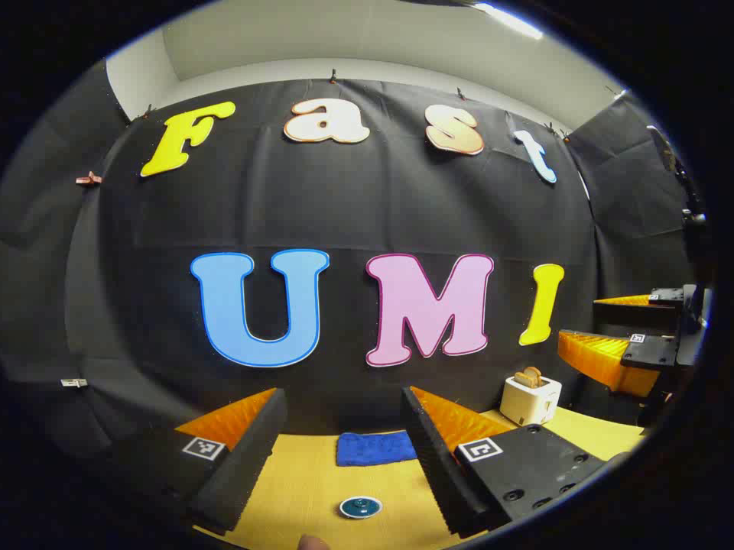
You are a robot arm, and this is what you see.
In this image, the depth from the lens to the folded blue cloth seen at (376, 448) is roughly 534 millimetres.
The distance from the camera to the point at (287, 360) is 509 millimetres.
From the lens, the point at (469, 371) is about 613 millimetres away.
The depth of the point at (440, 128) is 615 millimetres.
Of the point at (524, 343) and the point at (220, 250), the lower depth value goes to the point at (220, 250).
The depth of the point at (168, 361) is 452 millimetres.
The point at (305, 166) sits 542 millimetres from the camera.
